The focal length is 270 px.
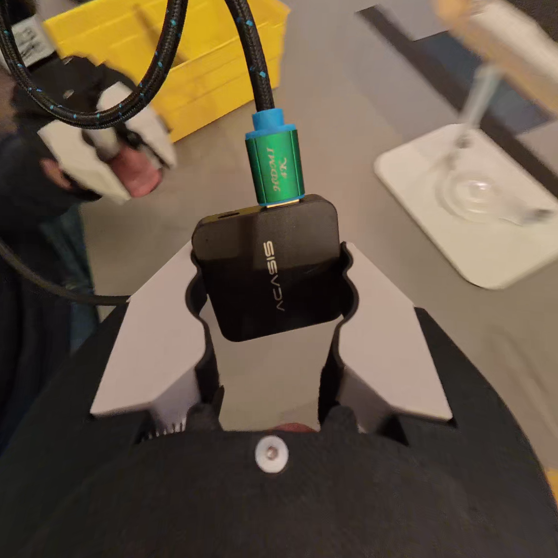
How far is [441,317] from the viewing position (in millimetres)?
316

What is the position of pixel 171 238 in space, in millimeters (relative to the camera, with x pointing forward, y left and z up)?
(355, 144, 56)

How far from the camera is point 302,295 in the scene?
0.396ft

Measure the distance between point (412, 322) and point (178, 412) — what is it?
7.1 cm

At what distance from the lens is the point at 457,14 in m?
0.24

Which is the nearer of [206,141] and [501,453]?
[501,453]

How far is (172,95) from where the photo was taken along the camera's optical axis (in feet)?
1.12

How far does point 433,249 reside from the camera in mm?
344

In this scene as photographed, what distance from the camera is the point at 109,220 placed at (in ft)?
1.20

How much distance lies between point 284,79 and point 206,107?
160mm

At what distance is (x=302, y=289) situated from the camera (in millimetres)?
120

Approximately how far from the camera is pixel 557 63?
0.632 feet

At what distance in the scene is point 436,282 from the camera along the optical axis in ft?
1.08

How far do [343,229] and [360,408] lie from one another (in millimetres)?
308

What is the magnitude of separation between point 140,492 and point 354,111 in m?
0.50

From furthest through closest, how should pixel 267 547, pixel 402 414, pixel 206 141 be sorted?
pixel 206 141, pixel 402 414, pixel 267 547

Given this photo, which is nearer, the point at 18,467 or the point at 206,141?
the point at 18,467

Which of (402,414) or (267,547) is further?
(402,414)

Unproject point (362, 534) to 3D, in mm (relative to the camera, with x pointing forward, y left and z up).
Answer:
(43, -12, -38)

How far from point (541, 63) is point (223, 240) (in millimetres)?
272

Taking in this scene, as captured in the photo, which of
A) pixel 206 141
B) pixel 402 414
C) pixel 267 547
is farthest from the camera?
pixel 206 141

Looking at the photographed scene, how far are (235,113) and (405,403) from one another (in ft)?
1.58

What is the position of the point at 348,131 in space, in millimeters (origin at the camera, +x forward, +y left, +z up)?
(410, -105, 229)
